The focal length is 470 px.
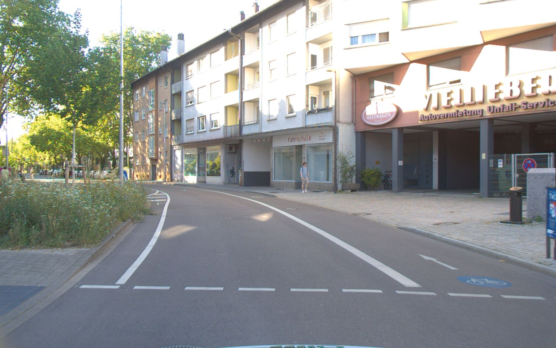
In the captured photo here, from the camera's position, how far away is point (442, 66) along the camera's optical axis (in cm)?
2417

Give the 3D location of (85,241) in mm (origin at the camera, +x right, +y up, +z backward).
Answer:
(-3653, -1241, -8663)

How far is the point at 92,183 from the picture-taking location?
14042 millimetres

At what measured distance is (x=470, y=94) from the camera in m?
22.5

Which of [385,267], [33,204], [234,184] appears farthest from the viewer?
[234,184]

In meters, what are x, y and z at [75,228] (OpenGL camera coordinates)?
(-4.00, -1.05, -9.04)

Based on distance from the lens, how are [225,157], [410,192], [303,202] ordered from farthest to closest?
[225,157]
[410,192]
[303,202]

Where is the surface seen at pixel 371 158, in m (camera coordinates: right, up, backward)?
(5.76, 0.80, -30.36)

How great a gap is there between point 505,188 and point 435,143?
24.9 feet

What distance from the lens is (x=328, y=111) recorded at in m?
29.7

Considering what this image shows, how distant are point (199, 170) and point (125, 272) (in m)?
40.4

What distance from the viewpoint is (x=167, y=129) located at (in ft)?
182

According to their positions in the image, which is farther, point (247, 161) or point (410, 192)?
point (247, 161)

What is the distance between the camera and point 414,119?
25582 mm

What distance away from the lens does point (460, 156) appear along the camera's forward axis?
29706mm

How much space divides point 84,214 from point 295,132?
78.2 ft

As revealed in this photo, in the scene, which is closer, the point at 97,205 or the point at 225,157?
the point at 97,205

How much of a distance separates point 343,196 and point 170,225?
13.7m

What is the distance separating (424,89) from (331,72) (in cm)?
661

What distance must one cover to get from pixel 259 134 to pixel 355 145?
37.3ft

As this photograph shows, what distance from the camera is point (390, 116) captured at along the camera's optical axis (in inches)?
1055

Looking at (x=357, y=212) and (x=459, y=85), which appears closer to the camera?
(x=357, y=212)

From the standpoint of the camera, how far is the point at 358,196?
80.5 ft
